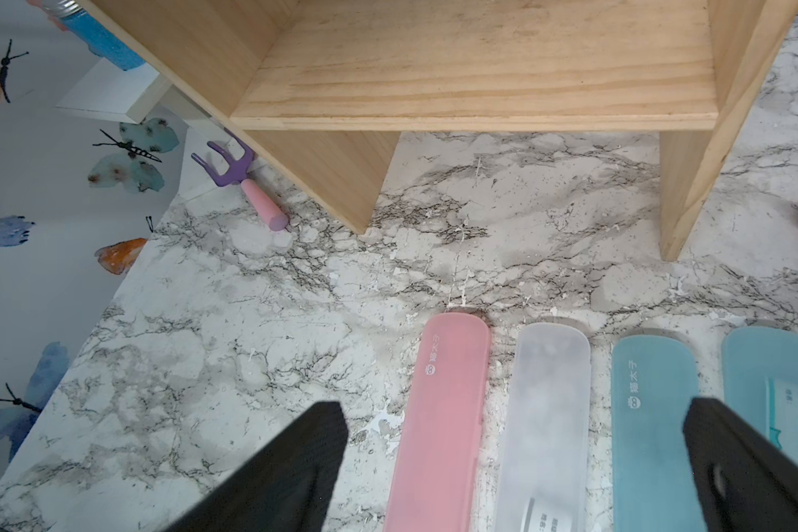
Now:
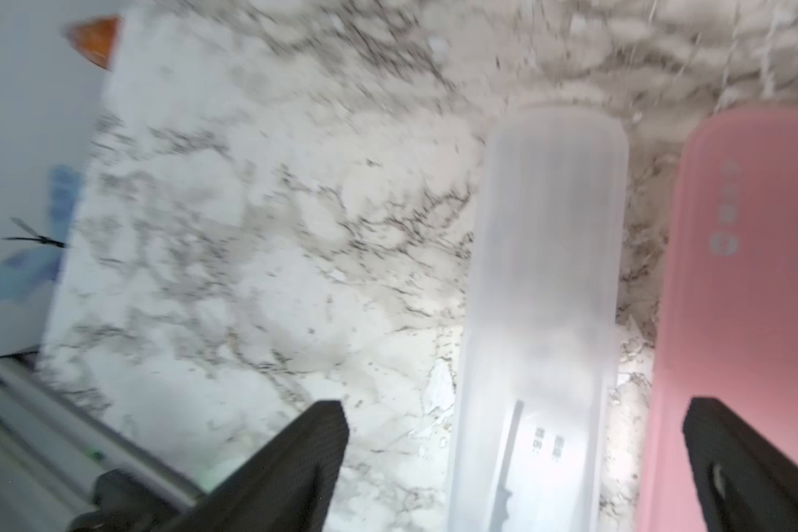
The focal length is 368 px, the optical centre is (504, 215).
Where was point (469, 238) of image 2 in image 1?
[334, 377]
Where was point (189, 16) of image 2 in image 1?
[192, 249]
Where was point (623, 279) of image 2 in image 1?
[402, 392]
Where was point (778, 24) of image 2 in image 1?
[468, 277]
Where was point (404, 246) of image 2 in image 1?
[298, 383]
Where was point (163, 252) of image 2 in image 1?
[133, 400]
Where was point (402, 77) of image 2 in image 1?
[313, 291]
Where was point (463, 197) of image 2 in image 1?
[334, 354]
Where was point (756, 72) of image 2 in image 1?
[460, 296]
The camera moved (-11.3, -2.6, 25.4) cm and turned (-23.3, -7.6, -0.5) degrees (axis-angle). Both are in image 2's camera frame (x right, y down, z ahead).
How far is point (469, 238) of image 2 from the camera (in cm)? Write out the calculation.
In image 1: (334, 377)
Lens distortion: small, but non-square pixels can throw off triangulation
Estimated depth: about 21.2 cm
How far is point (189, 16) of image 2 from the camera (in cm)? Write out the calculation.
In image 1: (192, 249)
Lens distortion: small, but non-square pixels can throw off triangulation
Estimated depth: about 31.8 cm
